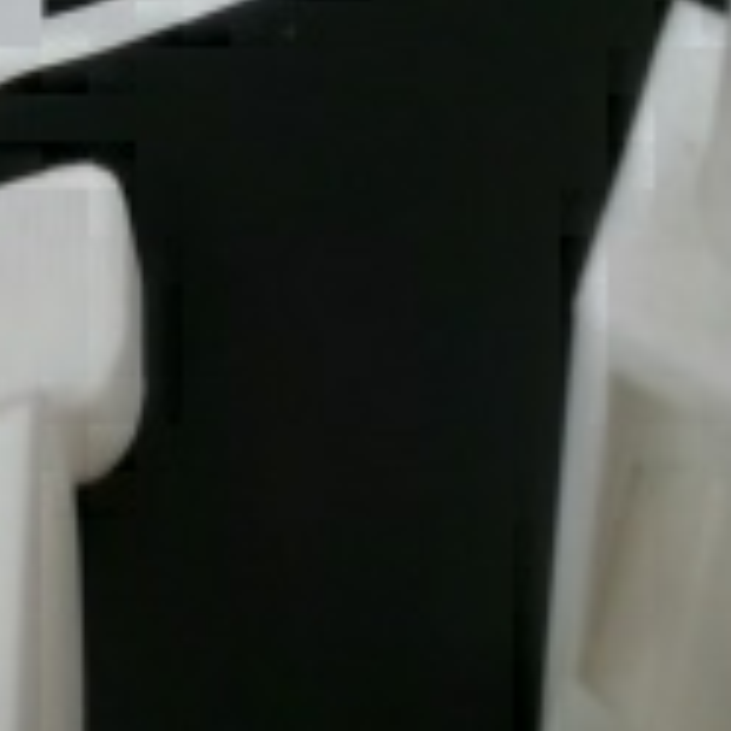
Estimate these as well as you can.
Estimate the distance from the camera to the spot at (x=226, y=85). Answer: 21.4 cm
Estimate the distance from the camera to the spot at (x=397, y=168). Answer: 20.0 cm
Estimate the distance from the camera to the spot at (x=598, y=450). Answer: 9.9 cm
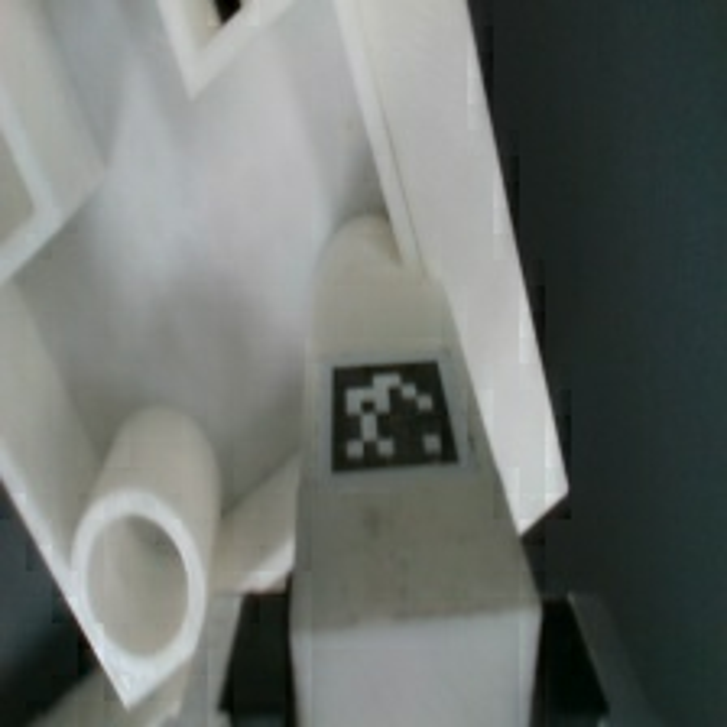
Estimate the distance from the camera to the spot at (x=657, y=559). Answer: 18.4 cm
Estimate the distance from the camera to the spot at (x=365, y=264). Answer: 12.8 cm
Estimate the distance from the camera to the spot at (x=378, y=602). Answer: 6.5 cm
